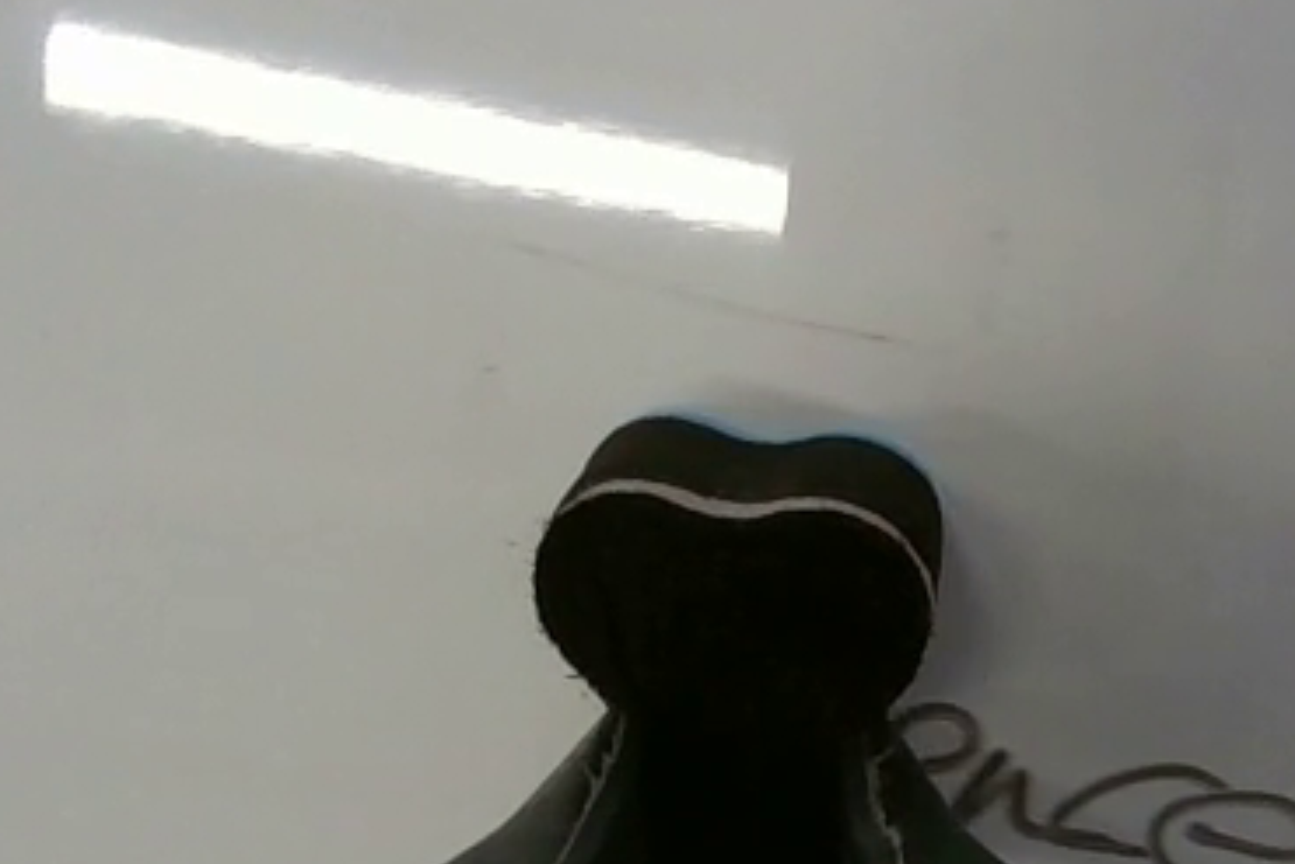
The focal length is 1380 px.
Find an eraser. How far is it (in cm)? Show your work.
Position in the image: (733, 550)
Endpoints: (538, 555), (937, 605)
Size in pixels = √((937 - 538)² + (605 - 555)²) = 402 px
Real size ≈ 3.9 cm
Depth = focal length × real size / size in pixels = 1380 × 3.9 / 402 = 13.4 cm
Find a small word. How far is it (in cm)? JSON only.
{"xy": [1097, 816], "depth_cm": 16.5}
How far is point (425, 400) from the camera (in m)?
0.148
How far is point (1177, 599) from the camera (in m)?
0.153
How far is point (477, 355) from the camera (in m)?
0.146
